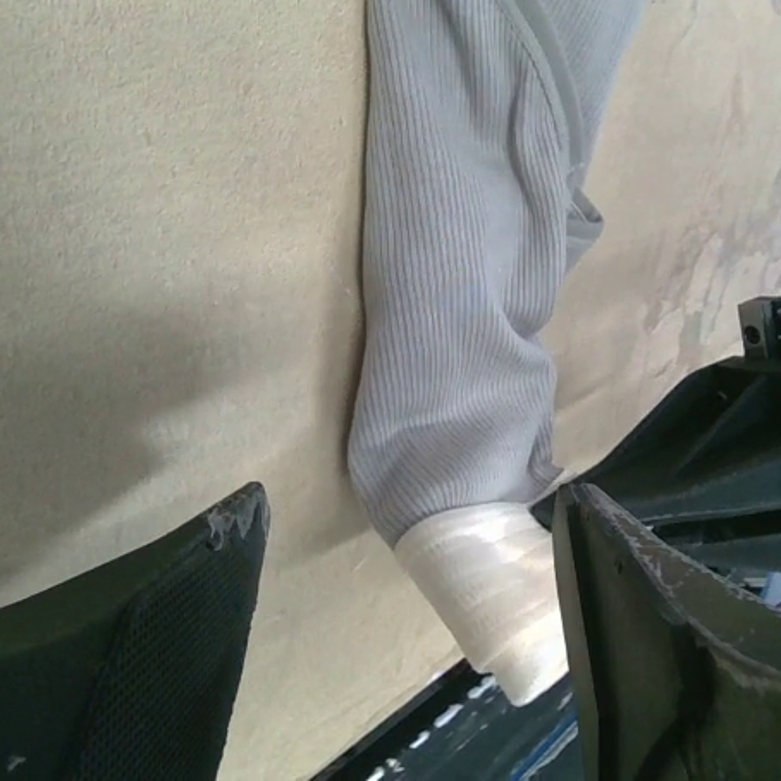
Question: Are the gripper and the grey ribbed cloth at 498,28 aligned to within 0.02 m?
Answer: No

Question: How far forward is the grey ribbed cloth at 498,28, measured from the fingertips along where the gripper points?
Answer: 10.9 cm

